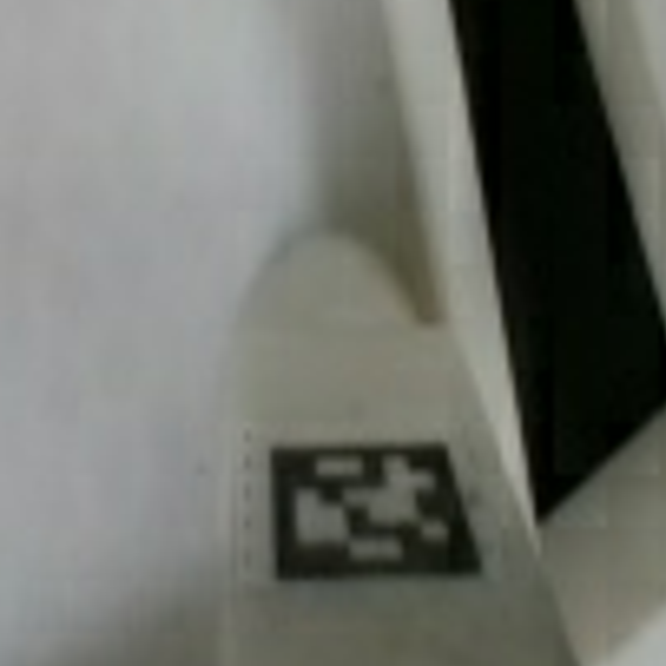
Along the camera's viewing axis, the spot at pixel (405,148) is 16.5 centimeters out.
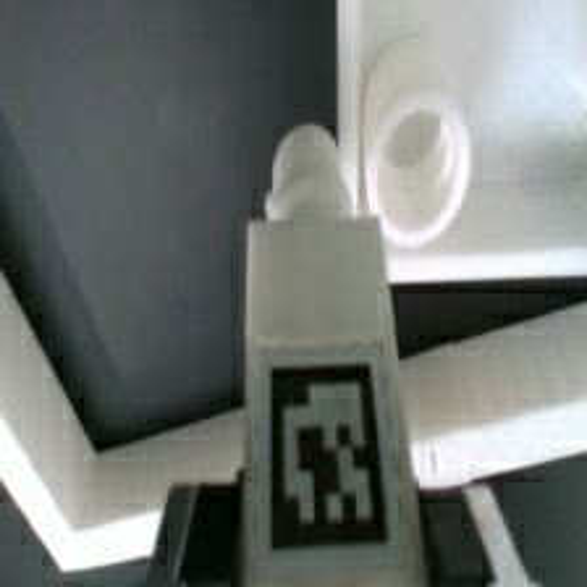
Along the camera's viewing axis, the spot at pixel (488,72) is 14.9 centimeters out.
